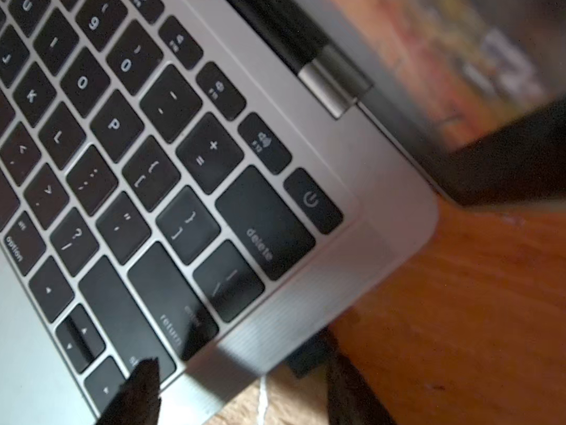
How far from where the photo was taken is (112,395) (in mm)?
119

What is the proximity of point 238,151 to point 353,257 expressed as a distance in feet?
0.134

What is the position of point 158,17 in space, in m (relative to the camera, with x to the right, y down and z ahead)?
(-0.039, -0.057, 0.101)

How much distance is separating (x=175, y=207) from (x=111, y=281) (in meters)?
0.034

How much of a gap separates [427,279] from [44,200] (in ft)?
0.412

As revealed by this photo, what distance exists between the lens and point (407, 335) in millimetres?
99

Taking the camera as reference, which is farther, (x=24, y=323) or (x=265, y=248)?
(x=24, y=323)

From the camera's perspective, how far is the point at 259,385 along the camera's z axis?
111mm

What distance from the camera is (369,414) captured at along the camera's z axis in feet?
0.257

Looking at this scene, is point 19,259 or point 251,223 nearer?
point 251,223

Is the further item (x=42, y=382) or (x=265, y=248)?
(x=42, y=382)

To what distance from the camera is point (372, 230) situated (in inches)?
3.72

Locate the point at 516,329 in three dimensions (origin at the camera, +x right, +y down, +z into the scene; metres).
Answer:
(0.054, 0.025, 0.093)

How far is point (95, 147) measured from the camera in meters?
0.111

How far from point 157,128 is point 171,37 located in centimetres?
2.6

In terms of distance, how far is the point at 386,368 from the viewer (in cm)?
10.2

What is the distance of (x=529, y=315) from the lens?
0.092m

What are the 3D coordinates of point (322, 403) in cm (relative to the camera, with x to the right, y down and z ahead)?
(1.0, 4.9, 10.7)

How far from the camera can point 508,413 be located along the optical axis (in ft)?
0.313

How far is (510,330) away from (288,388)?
0.194 ft
